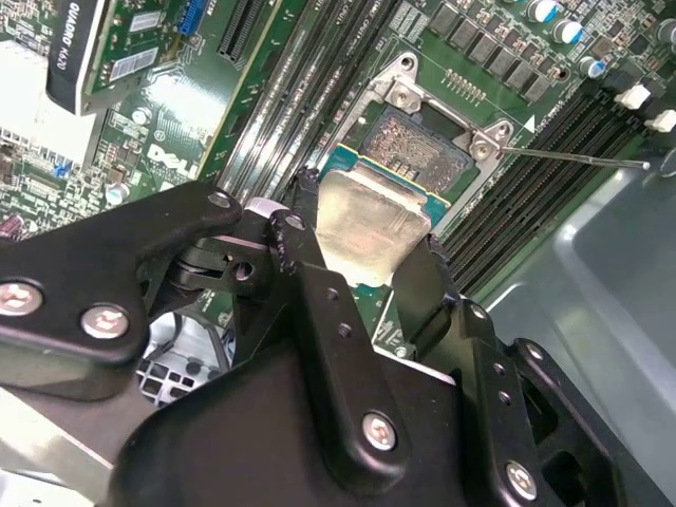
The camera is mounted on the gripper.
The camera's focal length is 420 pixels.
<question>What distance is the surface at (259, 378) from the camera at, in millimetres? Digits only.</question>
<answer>68</answer>
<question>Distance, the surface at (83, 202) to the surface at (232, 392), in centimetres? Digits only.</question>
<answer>20.2</answer>
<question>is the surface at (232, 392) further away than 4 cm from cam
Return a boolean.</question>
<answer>true</answer>
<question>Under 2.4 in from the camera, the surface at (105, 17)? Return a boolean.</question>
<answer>false</answer>
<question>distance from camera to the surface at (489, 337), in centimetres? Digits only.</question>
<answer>11.1</answer>
